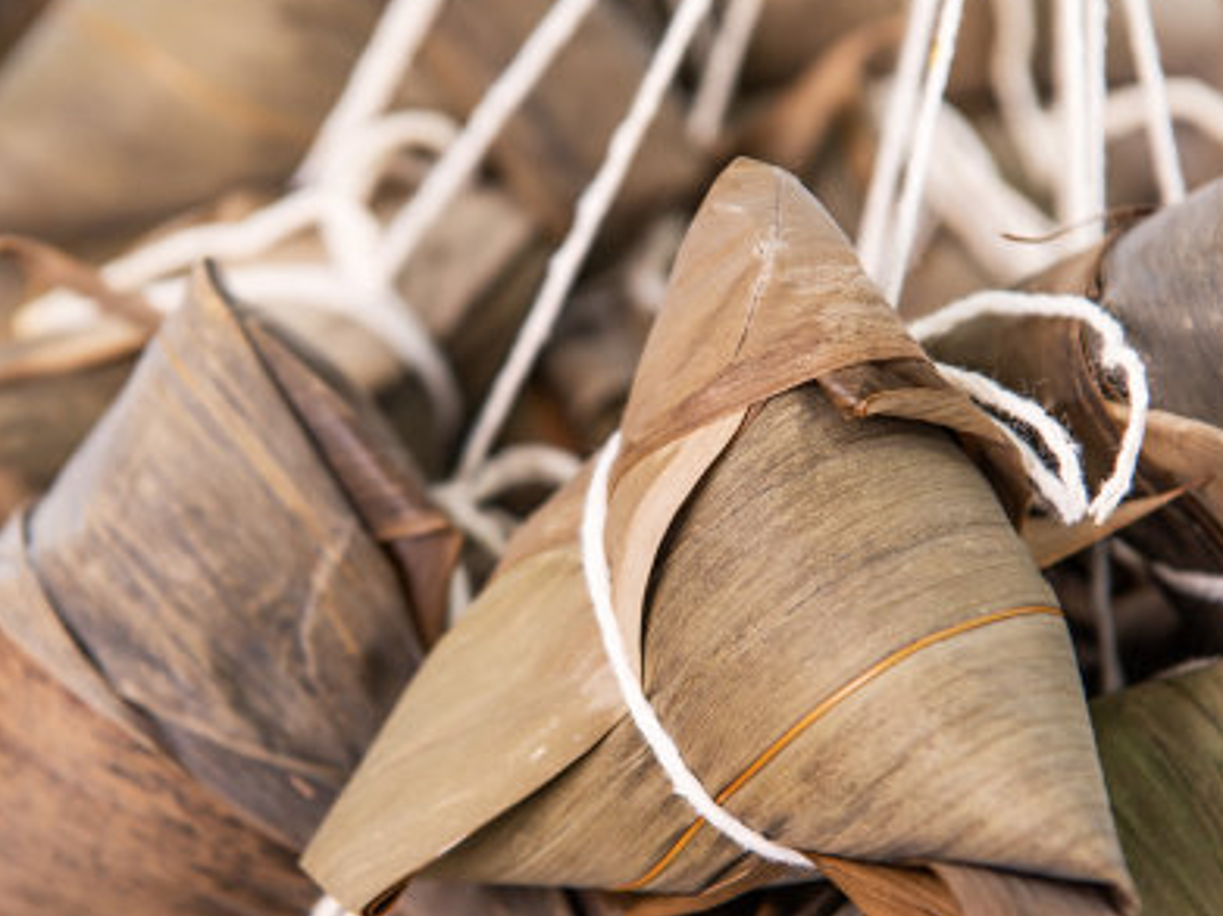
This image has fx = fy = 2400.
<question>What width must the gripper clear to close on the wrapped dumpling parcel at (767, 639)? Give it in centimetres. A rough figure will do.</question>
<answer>7 centimetres</answer>
